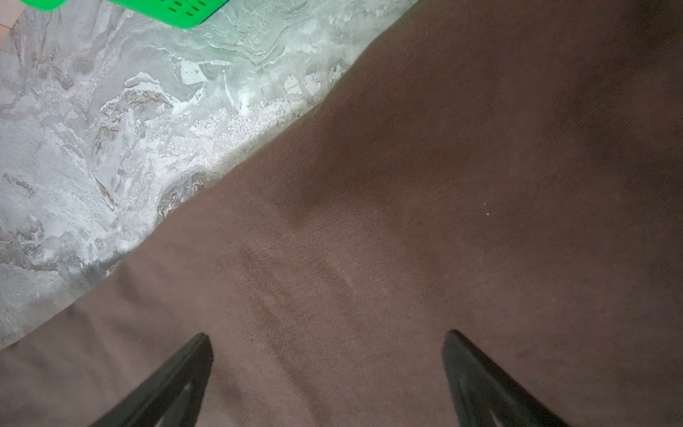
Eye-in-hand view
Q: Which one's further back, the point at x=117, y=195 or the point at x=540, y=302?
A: The more distant is the point at x=117, y=195.
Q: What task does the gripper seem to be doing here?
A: It seems to be handling or getting ready to handle a piece of brown fabric.
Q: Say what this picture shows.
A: A close view of brown fabric spread over a mottled grey surface, with two dark gripper fingers at the bottom and a bit of green plastic at the top.
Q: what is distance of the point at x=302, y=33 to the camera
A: The depth is 172 mm.
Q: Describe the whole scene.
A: A large piece of brown fabric covers most of the view, lying on a grey surface with a marbled, patchy pattern. Part of a bright green plastic item with holes shows at the top left edge. Two dark, blurry gripper fingers reach in from the bottom.
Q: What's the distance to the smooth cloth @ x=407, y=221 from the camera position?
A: It's about 147 mm away.
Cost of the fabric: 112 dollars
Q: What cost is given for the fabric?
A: 112 dollars
